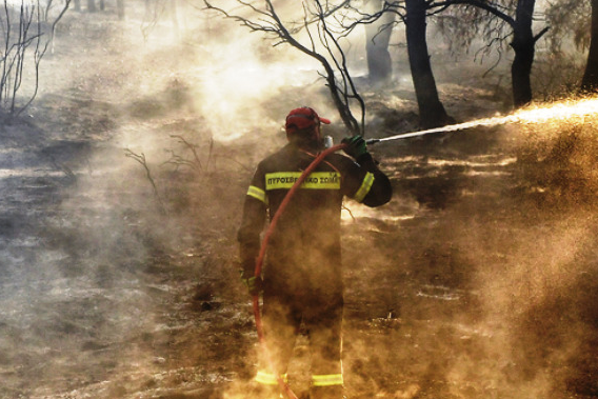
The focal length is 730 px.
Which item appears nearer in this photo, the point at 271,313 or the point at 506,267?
the point at 271,313

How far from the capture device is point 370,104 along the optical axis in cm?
1547

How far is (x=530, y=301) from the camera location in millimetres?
6613

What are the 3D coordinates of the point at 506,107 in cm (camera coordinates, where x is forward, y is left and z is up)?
(1598, -458, 201)

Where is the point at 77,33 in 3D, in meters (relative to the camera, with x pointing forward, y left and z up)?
(21.43, 6.32, 4.75)

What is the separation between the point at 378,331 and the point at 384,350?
42 centimetres

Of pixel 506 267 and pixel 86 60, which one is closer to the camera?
pixel 506 267

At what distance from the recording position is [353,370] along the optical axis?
214 inches

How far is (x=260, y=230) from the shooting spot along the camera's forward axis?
4885mm

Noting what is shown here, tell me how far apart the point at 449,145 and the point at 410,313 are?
6.67m

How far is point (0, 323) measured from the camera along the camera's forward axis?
6.22 m

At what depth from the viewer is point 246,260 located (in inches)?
188

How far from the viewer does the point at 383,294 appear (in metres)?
7.15

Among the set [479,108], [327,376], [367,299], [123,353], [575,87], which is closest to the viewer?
[327,376]

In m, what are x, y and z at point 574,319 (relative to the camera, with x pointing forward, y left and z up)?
(6.13, -2.35, -1.02)

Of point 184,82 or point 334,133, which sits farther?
point 184,82

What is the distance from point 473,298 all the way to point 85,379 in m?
3.57

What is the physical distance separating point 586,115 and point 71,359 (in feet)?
31.3

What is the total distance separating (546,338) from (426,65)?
8514 millimetres

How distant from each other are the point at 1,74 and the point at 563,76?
12.0 m

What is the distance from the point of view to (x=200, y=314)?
264 inches

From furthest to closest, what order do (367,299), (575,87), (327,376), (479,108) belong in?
(479,108) → (575,87) → (367,299) → (327,376)

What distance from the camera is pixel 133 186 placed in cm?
1017
